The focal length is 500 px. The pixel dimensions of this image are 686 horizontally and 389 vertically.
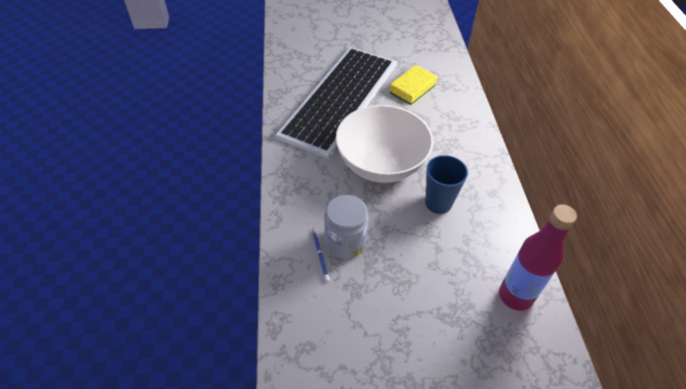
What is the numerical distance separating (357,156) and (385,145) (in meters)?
0.070

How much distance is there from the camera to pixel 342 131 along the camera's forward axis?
3.322 ft

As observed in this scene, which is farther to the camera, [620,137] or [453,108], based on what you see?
[453,108]

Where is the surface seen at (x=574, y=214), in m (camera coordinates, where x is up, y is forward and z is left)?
(-0.027, 0.673, -0.311)

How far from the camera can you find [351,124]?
3.388 ft

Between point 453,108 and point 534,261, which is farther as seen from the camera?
point 453,108

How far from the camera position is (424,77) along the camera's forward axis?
1.171m

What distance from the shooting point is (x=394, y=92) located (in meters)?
1.164

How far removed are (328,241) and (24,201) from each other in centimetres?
161.3

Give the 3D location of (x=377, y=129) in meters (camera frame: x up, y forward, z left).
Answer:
(0.138, 1.062, -0.073)

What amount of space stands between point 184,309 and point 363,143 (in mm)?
969

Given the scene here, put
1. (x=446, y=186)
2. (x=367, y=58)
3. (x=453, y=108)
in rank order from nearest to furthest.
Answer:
(x=446, y=186) < (x=453, y=108) < (x=367, y=58)

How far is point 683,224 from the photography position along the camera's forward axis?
0.870 meters

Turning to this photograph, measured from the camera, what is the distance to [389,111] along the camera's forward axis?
3.425 ft

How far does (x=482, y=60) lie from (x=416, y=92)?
779 mm

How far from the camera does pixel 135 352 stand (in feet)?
5.163

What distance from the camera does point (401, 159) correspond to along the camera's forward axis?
1.040 m

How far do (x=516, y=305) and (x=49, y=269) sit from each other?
5.290ft

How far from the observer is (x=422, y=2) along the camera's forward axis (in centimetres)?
142.8

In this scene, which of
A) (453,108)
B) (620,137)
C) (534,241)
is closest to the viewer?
(534,241)

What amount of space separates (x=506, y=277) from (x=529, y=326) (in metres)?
0.088

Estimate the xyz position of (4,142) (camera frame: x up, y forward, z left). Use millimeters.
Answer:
(223, 2138, 1445)

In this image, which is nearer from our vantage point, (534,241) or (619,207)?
(534,241)
